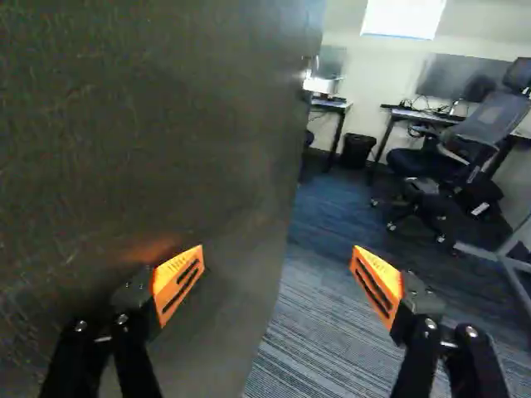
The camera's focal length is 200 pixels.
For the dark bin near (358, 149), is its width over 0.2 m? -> Yes
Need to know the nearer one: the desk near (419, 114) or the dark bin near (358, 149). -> Between the desk near (419, 114) and the dark bin near (358, 149), the lens is nearest to the desk.
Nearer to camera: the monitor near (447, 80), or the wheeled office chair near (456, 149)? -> Of the two, the monitor near (447, 80) and the wheeled office chair near (456, 149), the one nearest the camera is the wheeled office chair.
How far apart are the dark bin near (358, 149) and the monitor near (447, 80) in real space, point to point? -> The real-world distance between the dark bin near (358, 149) and the monitor near (447, 80) is approximately 1.04 m.
